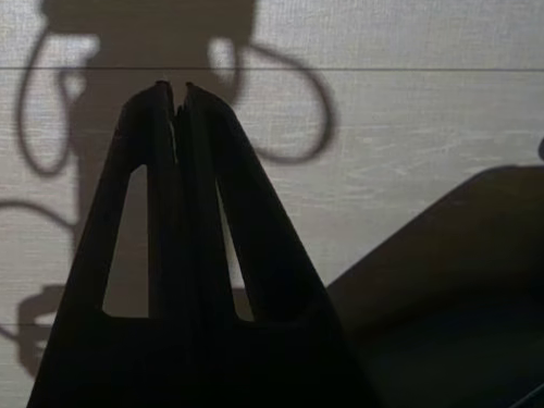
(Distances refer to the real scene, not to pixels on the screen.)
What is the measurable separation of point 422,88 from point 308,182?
9.4 cm

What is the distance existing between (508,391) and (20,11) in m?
0.329

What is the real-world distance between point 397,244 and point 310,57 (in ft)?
0.492

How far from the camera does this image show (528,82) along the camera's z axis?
49.1 cm

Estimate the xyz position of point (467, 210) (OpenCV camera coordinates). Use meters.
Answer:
(0.128, 0.003, 0.523)

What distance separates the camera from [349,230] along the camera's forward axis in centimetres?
51.3

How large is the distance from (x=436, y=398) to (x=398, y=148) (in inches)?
6.23

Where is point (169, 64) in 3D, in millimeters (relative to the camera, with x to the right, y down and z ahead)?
(-64, -88, 439)

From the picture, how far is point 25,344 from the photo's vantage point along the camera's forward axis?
1.663ft

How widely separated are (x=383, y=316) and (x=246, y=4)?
248 mm

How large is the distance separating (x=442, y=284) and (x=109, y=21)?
298 mm

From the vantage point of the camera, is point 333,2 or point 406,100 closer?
point 333,2

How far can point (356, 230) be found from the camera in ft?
1.685

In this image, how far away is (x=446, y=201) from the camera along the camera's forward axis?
517mm

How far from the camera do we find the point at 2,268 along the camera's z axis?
1.564ft

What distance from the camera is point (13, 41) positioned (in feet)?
1.353

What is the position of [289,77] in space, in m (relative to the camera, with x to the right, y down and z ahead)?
(0.010, -0.081, 0.459)

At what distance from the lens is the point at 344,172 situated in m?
0.494

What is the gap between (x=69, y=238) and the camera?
1.572 ft
